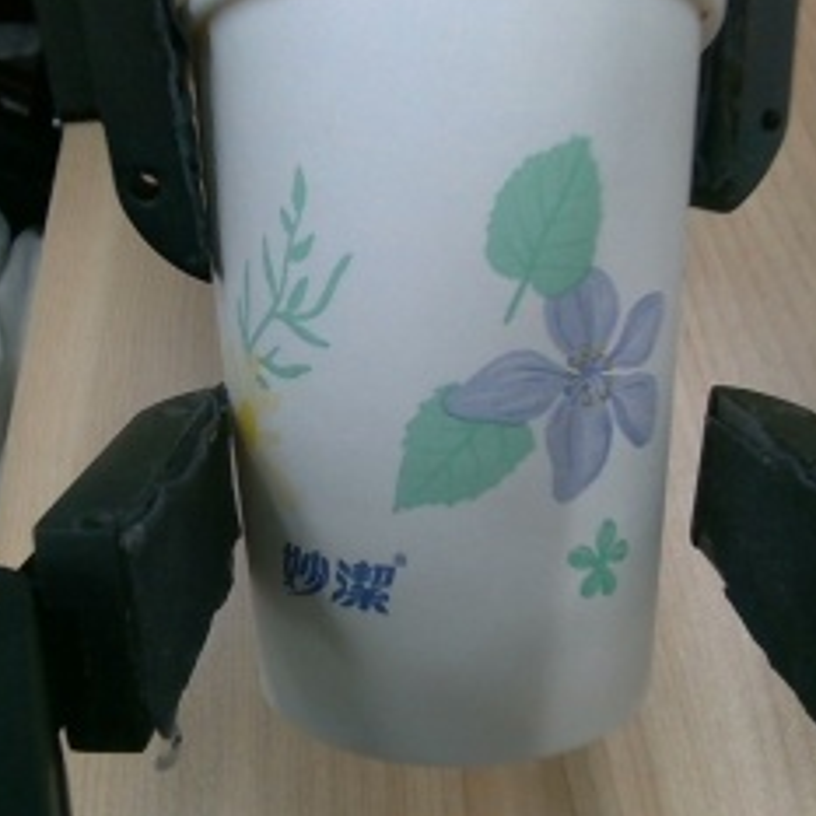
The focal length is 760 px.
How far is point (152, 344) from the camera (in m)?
0.21
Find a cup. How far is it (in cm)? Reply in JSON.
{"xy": [450, 120], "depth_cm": 6.0}
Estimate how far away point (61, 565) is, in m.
0.06
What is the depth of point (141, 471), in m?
0.07
